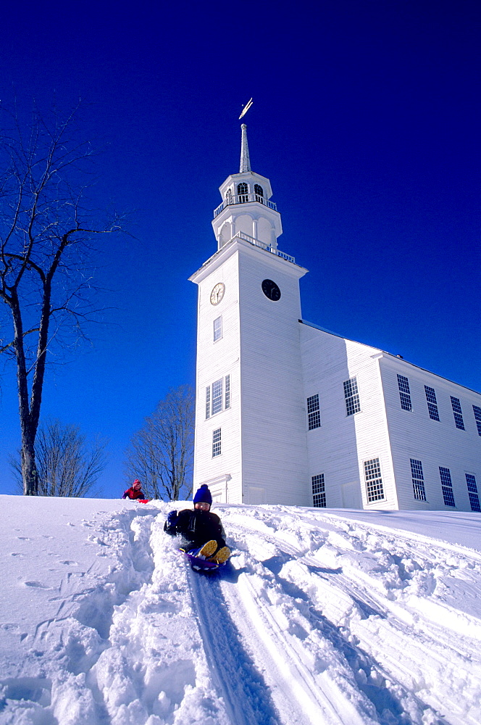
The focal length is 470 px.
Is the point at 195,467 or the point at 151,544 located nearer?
the point at 151,544

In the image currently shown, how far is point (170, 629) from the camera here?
4.08 m

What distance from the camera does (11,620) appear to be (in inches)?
150

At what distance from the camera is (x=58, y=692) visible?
311 cm

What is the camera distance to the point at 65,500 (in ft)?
27.5

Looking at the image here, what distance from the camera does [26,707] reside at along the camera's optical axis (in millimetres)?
2916

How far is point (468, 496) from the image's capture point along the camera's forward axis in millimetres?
21859

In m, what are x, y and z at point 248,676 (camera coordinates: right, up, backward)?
(0.06, -2.38, -3.57)

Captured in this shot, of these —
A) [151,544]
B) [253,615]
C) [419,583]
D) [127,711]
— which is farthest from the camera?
[151,544]

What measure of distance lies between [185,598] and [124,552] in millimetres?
1348

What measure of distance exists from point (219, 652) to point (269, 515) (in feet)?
20.1

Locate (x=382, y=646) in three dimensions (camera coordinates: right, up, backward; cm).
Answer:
(124, -249, -413)

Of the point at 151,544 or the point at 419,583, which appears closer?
the point at 419,583

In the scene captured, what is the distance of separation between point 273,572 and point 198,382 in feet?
65.4

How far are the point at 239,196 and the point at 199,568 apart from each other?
1059 inches

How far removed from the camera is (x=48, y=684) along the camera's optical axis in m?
3.19

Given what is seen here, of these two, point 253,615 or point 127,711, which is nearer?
point 127,711

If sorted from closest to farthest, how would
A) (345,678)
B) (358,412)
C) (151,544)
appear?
(345,678)
(151,544)
(358,412)

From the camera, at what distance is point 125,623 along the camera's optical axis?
13.5 ft

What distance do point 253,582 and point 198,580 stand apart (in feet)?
2.15

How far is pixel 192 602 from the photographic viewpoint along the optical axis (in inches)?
187

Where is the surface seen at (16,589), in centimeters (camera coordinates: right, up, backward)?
(-206, -208, -433)

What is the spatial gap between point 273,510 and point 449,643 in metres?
7.11
